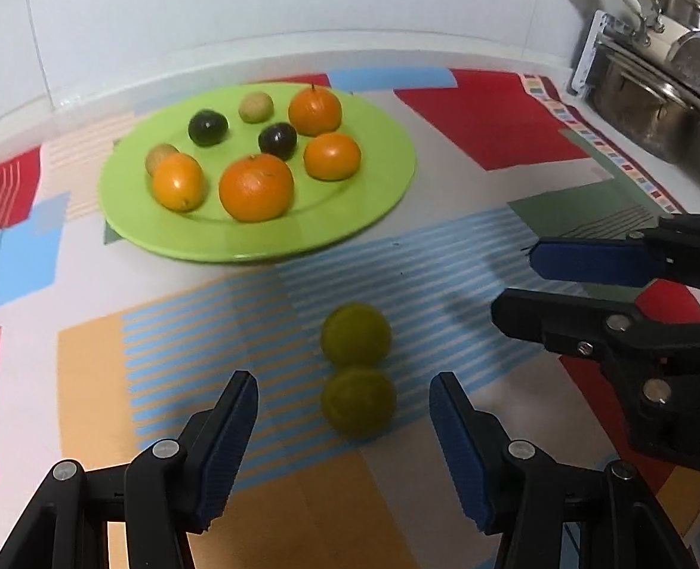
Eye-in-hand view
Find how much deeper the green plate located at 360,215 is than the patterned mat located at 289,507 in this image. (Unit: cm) It's 7.6 centimetres farther away.
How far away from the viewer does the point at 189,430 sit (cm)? 8.3 centimetres.
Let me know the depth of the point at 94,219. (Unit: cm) That's 20.1 centimetres.
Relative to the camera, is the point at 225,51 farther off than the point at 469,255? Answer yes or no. yes
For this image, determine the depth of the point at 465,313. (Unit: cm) 17.9 centimetres from the camera.
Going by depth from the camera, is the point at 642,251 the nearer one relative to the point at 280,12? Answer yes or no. yes
